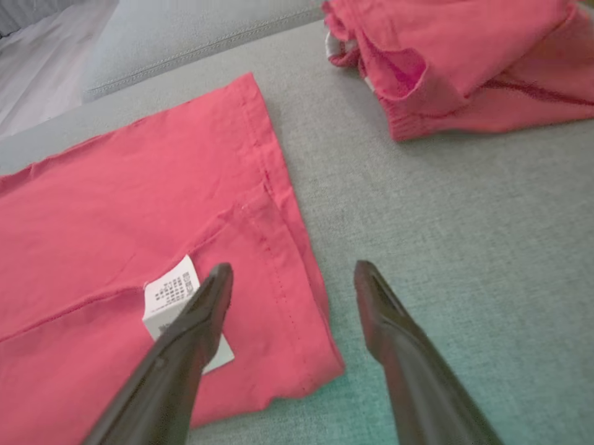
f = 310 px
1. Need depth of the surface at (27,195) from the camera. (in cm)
Around 22.8cm.
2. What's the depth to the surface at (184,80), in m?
Around 0.310m.
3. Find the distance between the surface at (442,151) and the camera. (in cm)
Around 17.9cm.
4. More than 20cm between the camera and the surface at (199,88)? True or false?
True.
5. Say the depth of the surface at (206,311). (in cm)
Around 8.1cm.
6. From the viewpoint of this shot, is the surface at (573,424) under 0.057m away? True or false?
False.
